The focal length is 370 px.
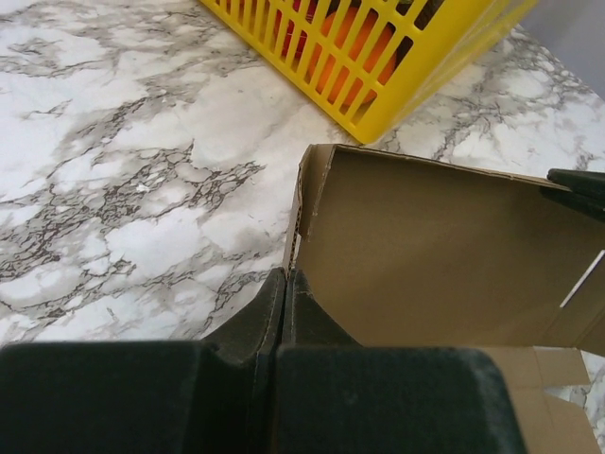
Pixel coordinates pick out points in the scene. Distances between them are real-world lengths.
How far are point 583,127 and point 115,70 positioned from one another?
0.561 m

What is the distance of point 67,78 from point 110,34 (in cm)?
6.2

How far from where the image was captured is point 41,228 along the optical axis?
0.719ft

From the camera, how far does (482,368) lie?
33 mm

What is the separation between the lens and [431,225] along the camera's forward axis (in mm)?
196

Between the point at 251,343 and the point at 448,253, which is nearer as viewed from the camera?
the point at 251,343

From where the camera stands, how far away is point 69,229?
224 mm

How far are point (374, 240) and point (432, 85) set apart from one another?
7.68 inches

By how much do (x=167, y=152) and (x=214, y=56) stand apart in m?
0.121

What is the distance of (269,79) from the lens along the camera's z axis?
1.122ft

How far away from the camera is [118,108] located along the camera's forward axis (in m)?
0.276

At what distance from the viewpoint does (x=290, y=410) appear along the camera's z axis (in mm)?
30

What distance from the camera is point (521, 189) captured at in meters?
0.195

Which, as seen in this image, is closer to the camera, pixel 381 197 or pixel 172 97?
pixel 381 197

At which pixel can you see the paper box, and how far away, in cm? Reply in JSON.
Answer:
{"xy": [435, 246], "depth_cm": 20.2}

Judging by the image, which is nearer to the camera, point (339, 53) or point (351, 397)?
point (351, 397)

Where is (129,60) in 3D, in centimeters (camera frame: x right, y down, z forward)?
(-14.4, -14.1, 30.2)

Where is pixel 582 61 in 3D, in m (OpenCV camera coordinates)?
(0.444, -0.271, 0.586)
